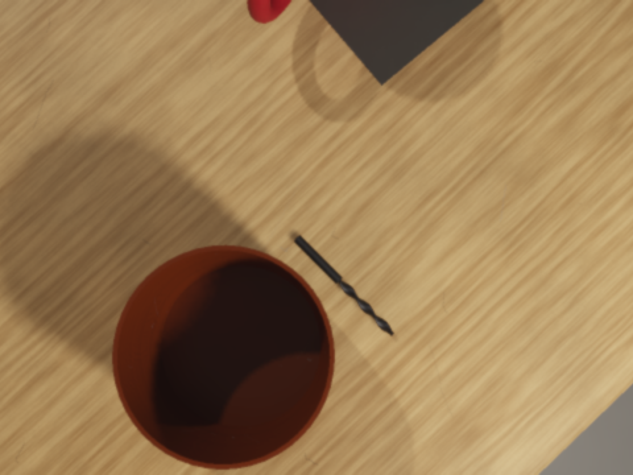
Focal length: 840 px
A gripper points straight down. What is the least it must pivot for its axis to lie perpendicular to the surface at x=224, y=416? roughly 1°
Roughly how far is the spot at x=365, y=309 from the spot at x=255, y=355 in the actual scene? roughly 0.057 meters
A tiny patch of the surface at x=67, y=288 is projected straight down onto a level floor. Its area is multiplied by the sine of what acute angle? roughly 90°
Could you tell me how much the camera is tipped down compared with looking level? roughly 86°
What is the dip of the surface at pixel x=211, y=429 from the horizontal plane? roughly 82°
